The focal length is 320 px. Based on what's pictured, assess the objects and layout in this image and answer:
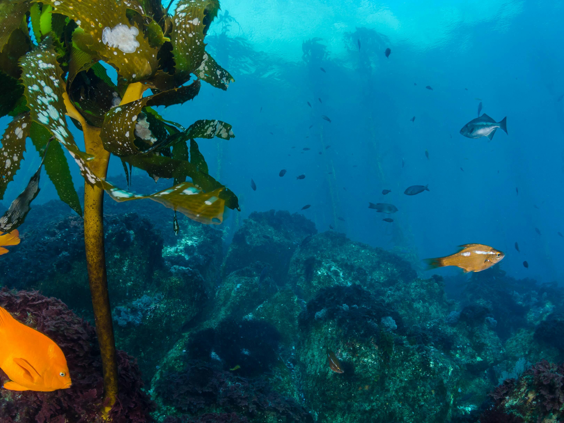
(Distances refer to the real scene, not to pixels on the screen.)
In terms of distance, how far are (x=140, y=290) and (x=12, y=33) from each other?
5.38 meters

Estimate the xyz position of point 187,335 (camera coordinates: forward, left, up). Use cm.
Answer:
(577, 182, -233)

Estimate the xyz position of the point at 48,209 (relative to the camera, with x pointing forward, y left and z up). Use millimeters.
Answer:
(11972, 9723, 93)

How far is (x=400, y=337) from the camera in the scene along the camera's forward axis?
570 centimetres

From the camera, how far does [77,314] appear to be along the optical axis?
4830 millimetres

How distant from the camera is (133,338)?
5.14 meters

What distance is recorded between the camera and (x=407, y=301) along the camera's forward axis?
434 inches

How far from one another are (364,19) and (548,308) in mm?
32980

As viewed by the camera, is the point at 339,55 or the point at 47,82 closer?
the point at 47,82

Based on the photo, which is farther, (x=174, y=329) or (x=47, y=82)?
(x=174, y=329)

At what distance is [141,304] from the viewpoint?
5549 mm

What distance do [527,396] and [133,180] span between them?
74.4 feet

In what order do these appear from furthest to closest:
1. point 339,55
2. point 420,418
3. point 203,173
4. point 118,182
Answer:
1. point 339,55
2. point 118,182
3. point 420,418
4. point 203,173

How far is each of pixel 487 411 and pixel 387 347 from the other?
284cm

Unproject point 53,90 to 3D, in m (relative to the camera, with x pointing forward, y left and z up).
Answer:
(1.11, 0.88, 0.46)

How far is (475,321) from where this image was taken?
9.67m

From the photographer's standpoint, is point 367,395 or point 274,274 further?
point 274,274

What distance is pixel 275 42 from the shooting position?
129 ft

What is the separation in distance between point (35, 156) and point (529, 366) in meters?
71.5

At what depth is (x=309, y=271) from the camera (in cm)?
1181

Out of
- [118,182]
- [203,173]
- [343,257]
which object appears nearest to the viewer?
[203,173]

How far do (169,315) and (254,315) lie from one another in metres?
3.19

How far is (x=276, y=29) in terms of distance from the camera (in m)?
37.6
